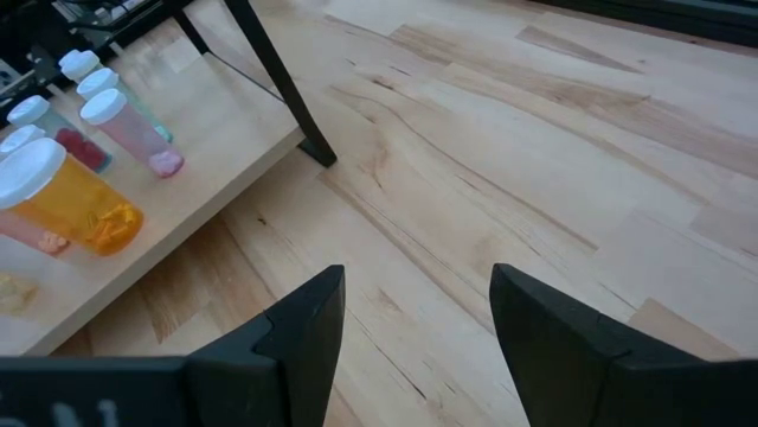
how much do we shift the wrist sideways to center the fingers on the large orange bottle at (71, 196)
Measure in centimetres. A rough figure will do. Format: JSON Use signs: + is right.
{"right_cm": -19}

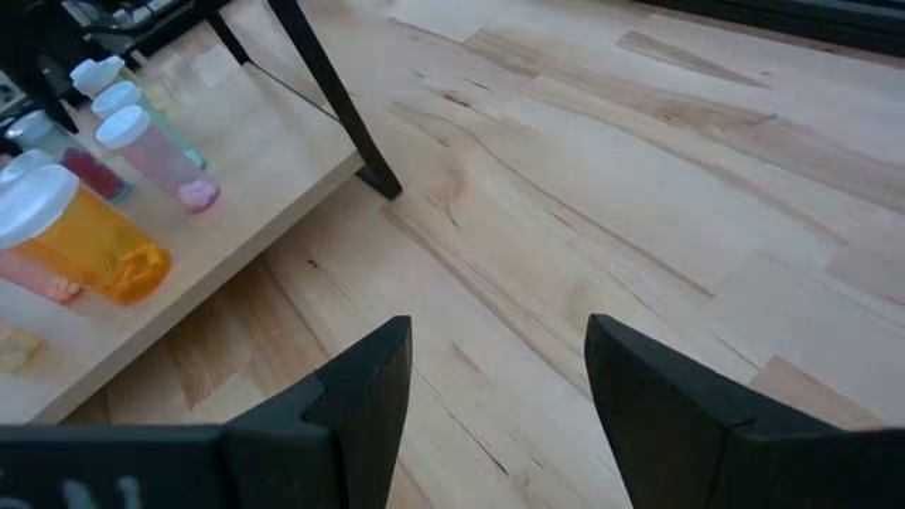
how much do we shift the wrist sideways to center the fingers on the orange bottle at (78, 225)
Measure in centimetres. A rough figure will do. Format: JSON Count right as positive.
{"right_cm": -18}

